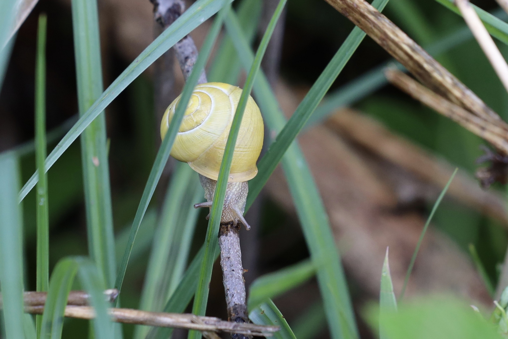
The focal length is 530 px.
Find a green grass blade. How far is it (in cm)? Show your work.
Location: (423, 234)
Endpoints: (399, 301), (455, 168)
Span in pixels = sqrt((455 - 399)^2 + (301 - 168)^2) = 144 px
Actual span: about 2.6 cm
Distance = focal length * actual span / span in pixels = 530 * 2.6 / 144 = 9.6 cm
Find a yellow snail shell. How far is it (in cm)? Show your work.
Location: (215, 132)
Endpoints: (179, 95), (257, 172)
Span in pixels = sqrt((257 - 179)^2 + (172 - 95)^2) = 110 px
Actual span: about 2.1 cm
Distance = focal length * actual span / span in pixels = 530 * 2.1 / 110 = 10.1 cm
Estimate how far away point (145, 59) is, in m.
0.089
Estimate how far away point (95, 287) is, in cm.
7.0
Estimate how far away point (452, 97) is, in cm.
10.0
